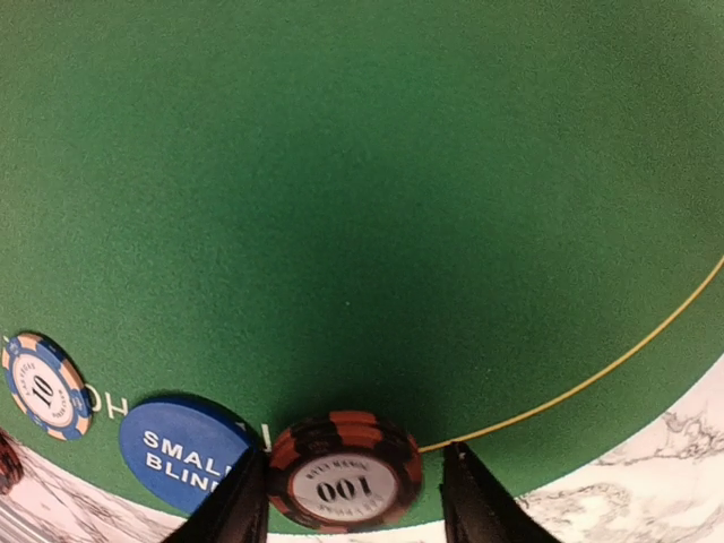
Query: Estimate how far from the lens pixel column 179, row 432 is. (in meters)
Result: Maybe 0.095 m.
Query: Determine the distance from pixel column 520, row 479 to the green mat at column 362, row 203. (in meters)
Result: ~0.099 m
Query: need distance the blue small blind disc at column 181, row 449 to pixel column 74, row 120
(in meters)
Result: That's roughly 0.094 m.
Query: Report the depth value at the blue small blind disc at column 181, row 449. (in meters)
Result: Somewhere near 0.097 m.
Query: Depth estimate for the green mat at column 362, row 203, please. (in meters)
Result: Looks like 0.081 m.
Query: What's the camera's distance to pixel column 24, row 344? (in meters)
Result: Estimated at 0.091 m.
